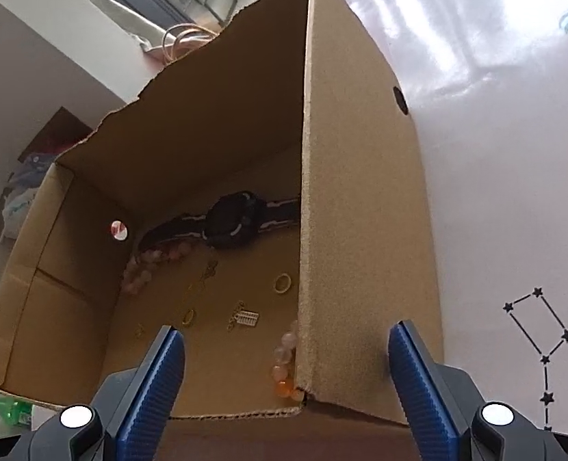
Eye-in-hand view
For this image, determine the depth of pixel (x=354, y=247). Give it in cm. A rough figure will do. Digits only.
12

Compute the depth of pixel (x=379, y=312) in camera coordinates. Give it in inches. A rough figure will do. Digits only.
5

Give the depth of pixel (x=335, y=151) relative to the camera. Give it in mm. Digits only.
132

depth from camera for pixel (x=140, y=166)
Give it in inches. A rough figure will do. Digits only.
13

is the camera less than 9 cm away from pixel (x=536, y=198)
No.

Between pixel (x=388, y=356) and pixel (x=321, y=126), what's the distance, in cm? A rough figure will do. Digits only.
7

